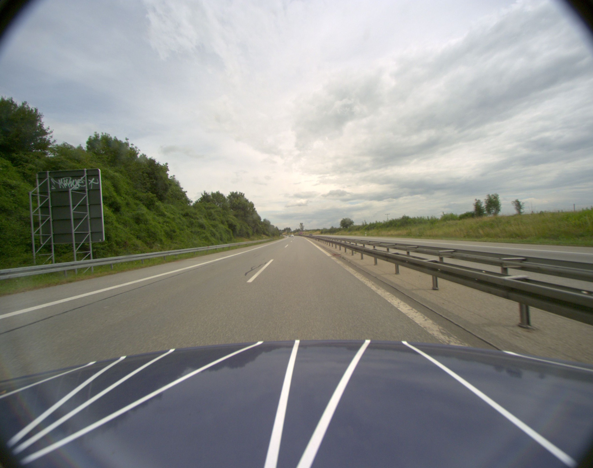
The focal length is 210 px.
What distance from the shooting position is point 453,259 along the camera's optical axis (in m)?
6.36

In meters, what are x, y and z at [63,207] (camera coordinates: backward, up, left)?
(-10.89, 1.49, 12.27)

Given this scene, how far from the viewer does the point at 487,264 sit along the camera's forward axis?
528 cm

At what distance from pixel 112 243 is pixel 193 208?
19.3 meters

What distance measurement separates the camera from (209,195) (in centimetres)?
4220

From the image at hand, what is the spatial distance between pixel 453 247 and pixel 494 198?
2041 cm

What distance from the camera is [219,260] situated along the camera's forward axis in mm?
14419

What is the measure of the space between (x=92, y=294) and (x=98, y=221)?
641 cm

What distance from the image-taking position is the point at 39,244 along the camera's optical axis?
1099 cm

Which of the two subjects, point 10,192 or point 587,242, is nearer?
point 10,192

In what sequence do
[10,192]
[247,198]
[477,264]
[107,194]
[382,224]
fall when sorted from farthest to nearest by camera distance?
[247,198]
[382,224]
[107,194]
[10,192]
[477,264]

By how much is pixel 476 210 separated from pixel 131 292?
130 ft

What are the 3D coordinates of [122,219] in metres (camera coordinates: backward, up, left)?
(-17.46, 1.40, 14.70)

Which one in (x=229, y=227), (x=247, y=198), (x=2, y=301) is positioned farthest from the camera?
(x=247, y=198)

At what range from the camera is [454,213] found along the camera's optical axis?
33.5 metres

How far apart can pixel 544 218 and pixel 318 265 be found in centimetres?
2399

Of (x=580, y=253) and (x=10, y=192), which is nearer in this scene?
(x=580, y=253)

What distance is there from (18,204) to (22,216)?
63cm

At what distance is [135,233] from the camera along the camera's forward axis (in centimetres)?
1777

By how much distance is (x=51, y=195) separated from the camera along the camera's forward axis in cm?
1094

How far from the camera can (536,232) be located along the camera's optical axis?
18.3 metres

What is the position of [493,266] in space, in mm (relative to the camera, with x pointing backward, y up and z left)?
(-5074, -738, -4776)

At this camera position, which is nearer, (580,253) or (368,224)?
(580,253)
